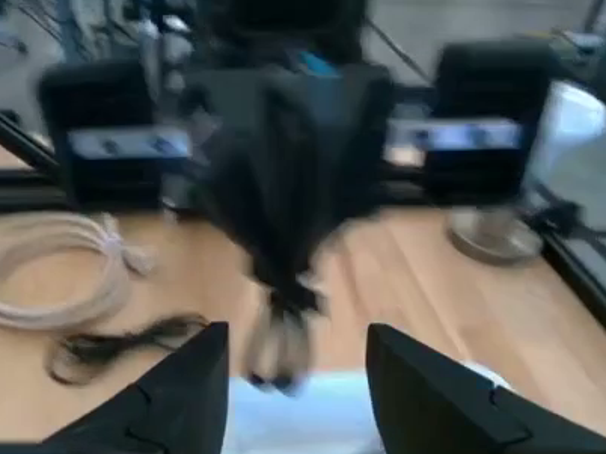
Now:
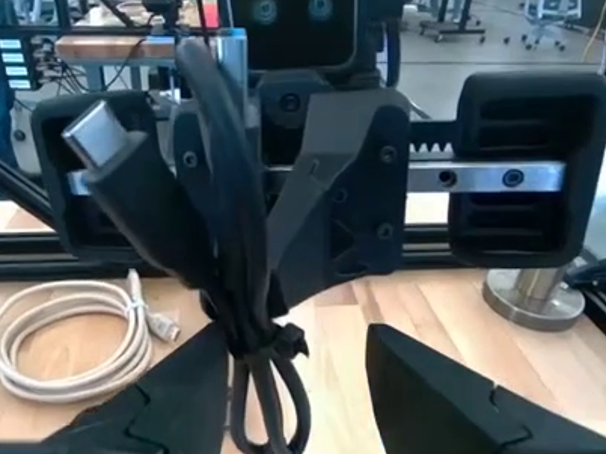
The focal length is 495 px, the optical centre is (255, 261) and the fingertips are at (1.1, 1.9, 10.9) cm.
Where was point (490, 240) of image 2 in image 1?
[456, 188]
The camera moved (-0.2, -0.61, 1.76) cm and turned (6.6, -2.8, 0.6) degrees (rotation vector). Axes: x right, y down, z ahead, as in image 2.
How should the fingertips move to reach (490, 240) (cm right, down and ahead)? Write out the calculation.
In image 1: (456, 188)
Lens distortion: too large to triangulate
Depth ~ 17.3 cm
Right of the camera = (x - centre x) * depth / focal length = (490 - 255) * 17.3 / 495 = 8.2 cm
Down from the camera = (y - centre y) * depth / focal length = (240 - 261) * 17.3 / 495 = -0.7 cm
From the fingertips = (right, down, depth) - fingertips = (8.2, -0.7, 17.3) - (1.1, 1.9, 10.9) = (7.1, -2.6, 6.4) cm
If I closed now, would that point be between the fingertips? no
